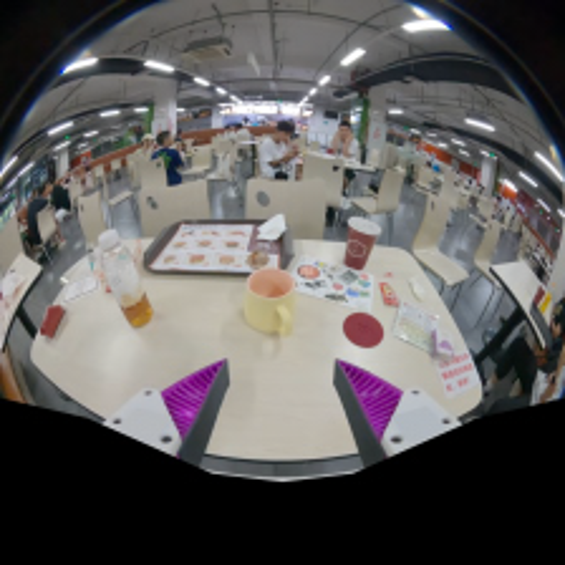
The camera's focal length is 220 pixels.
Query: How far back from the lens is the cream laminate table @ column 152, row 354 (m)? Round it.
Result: 0.34 m
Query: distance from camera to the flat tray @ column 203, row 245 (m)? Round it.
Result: 0.62 m
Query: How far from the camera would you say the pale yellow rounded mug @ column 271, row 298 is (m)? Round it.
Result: 0.35 m
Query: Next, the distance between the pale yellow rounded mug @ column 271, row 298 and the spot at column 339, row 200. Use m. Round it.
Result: 1.69 m
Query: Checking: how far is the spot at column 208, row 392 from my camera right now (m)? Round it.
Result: 0.10 m
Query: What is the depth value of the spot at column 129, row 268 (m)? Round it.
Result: 0.32 m
